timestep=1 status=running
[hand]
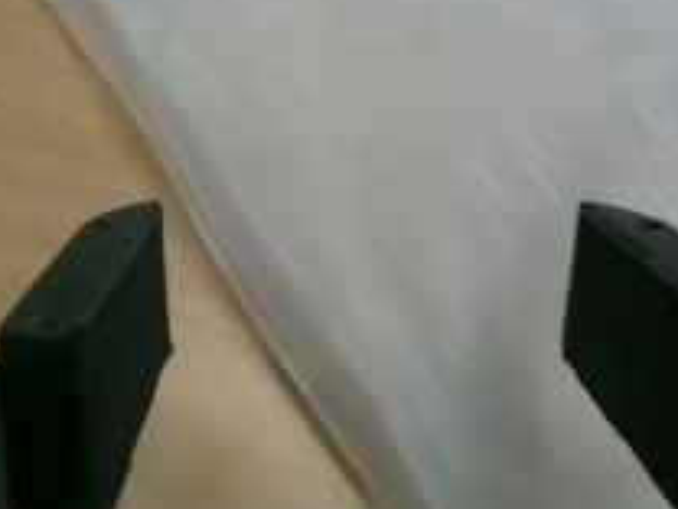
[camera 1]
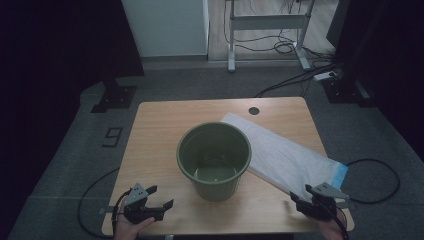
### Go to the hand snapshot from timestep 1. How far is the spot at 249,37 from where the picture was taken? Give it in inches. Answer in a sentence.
The camera is 7.0 inches from the spot at 249,37.

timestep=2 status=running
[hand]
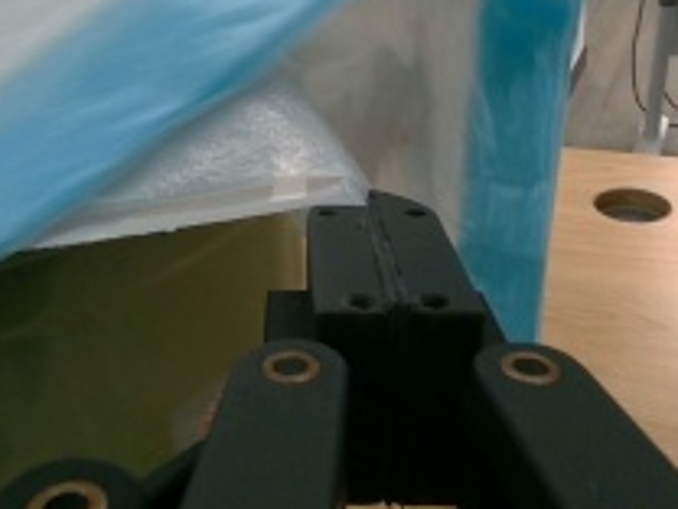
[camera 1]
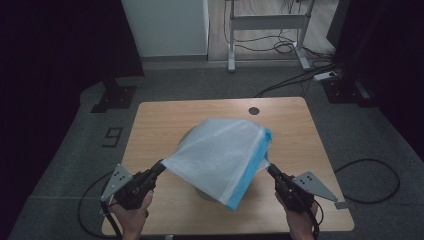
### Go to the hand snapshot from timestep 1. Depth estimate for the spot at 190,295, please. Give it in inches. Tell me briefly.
Close to 5.4 inches.

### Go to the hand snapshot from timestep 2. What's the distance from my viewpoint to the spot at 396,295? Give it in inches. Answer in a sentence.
The camera is 3.3 inches from the spot at 396,295.

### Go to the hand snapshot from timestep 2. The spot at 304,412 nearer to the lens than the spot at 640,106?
yes

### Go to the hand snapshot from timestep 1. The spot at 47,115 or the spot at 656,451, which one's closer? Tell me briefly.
Going with the spot at 656,451.

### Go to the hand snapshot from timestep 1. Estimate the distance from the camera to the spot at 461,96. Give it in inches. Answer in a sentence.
I'd say 6.5 inches.

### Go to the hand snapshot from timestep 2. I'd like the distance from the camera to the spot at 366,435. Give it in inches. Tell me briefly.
About 3.3 inches from the camera.

